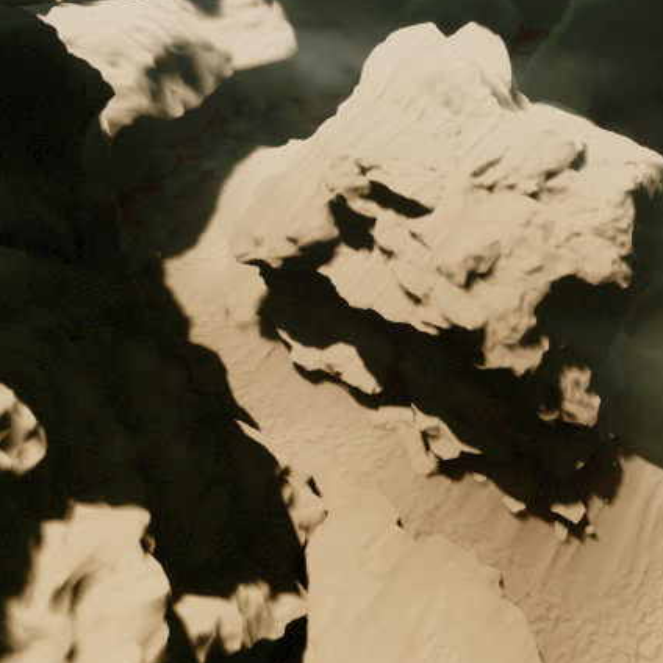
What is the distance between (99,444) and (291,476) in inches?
248

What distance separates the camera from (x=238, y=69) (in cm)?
3224

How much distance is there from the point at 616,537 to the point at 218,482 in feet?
44.1

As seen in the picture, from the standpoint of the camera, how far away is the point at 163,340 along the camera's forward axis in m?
15.1

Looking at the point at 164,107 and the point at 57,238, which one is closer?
the point at 57,238

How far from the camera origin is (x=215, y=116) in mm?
32367

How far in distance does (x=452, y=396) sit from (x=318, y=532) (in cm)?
753

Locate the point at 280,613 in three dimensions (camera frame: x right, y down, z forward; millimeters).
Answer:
(-1134, 6281, 10911)

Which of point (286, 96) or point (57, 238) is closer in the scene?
point (57, 238)

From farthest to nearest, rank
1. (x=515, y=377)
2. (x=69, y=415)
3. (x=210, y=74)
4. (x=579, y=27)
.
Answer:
(x=579, y=27) → (x=210, y=74) → (x=515, y=377) → (x=69, y=415)

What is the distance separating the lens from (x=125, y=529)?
28.3 ft

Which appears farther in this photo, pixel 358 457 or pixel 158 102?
pixel 158 102

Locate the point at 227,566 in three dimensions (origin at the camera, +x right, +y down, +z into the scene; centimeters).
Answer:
(-224, 508, 1058)

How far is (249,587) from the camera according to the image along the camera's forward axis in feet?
34.5

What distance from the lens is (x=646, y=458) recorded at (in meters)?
17.9

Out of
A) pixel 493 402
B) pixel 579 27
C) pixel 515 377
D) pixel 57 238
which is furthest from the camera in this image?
pixel 579 27

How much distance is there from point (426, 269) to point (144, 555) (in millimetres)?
12548

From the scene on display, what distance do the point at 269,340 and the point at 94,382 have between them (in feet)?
33.1

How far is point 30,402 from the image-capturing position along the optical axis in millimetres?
8832

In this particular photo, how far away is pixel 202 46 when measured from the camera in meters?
30.5

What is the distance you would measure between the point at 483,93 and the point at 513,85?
5.17m

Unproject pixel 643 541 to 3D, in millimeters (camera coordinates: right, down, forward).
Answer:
(10256, 6948, 16439)

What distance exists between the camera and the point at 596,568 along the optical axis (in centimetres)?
1594
